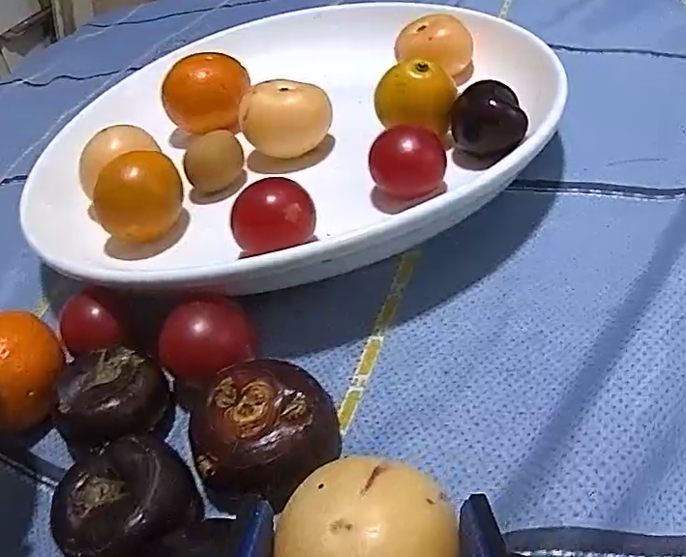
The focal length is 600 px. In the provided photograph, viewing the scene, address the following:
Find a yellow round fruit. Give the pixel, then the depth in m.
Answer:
[365, 551], 0.106 m

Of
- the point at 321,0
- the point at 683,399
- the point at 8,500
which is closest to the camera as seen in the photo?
the point at 683,399

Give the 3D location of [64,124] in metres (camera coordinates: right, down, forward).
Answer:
(-0.215, -0.126, 0.419)

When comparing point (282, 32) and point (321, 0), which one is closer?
point (282, 32)

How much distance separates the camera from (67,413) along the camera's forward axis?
166 mm

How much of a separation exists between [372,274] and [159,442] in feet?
0.32

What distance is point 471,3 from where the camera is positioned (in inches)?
17.42

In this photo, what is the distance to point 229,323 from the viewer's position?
7.01 inches

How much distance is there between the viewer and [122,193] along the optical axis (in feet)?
0.73

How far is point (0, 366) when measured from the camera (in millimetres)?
172

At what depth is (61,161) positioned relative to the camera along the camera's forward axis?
0.29 m

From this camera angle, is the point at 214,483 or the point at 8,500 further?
the point at 8,500

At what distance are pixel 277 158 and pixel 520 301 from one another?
0.13 m

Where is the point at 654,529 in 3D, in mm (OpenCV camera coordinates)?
(77, 60, 122)

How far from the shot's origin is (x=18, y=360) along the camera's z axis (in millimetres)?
176

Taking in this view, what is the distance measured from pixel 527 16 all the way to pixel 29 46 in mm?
1548

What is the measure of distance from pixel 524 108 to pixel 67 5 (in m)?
1.61

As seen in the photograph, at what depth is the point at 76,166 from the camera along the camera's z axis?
290mm
